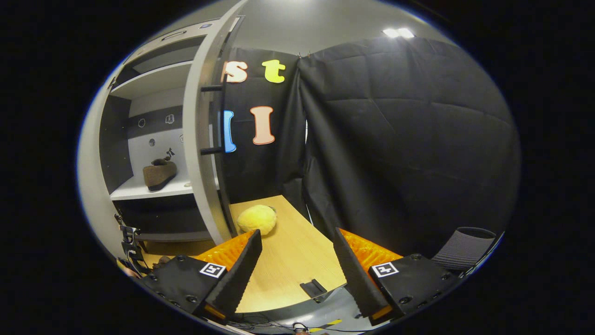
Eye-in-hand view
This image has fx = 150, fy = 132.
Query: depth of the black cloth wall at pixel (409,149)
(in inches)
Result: ~20.3in
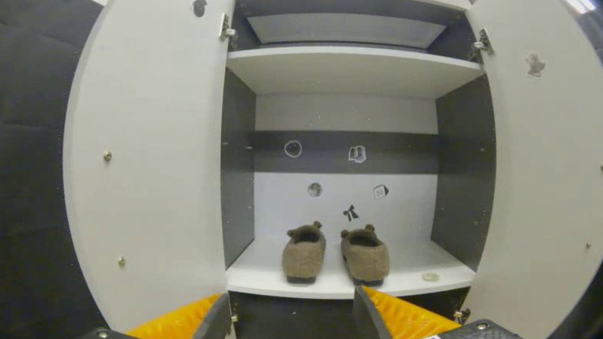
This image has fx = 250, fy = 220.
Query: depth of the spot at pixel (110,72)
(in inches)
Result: ~5.6in
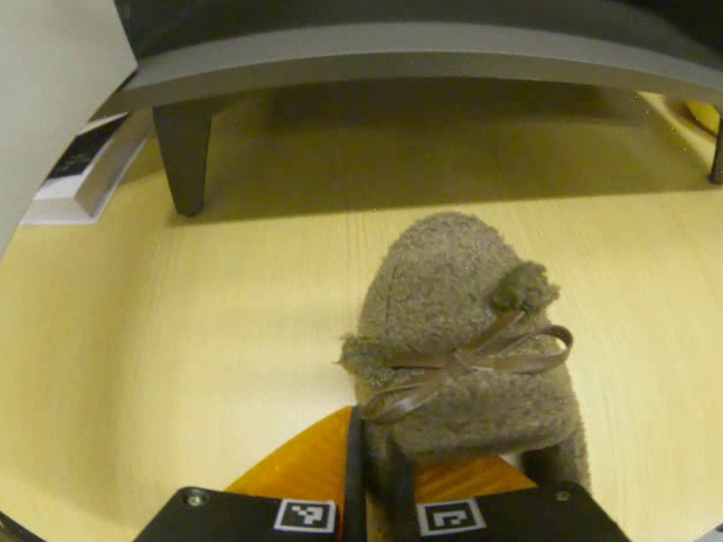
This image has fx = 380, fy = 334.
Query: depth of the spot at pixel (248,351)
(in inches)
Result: ~7.3in
